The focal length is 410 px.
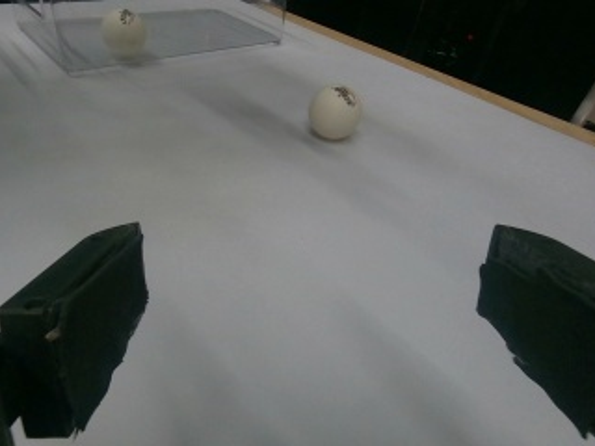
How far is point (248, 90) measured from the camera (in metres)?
0.366

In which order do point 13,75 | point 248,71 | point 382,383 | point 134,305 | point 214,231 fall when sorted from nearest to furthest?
1. point 134,305
2. point 382,383
3. point 214,231
4. point 13,75
5. point 248,71

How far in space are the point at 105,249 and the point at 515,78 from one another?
1.646 m

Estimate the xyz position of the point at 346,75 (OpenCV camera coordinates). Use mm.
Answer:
(51, -156, 429)

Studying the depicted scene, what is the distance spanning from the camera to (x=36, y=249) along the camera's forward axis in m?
0.188

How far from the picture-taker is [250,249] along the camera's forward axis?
209 millimetres

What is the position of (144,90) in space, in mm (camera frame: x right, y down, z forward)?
(-131, -114, 337)

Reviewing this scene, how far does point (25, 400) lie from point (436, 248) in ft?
0.690

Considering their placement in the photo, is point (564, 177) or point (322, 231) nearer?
point (322, 231)

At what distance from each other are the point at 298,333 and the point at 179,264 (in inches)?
2.64

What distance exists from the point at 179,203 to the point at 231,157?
6.2 centimetres

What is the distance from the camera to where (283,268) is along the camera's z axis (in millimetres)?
203

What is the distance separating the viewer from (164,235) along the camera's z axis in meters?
0.209

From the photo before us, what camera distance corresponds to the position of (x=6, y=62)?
1.135 ft

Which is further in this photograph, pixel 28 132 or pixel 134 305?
pixel 28 132

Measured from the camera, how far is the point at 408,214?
0.831 ft

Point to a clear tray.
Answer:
(185, 32)

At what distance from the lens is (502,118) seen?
39.5cm
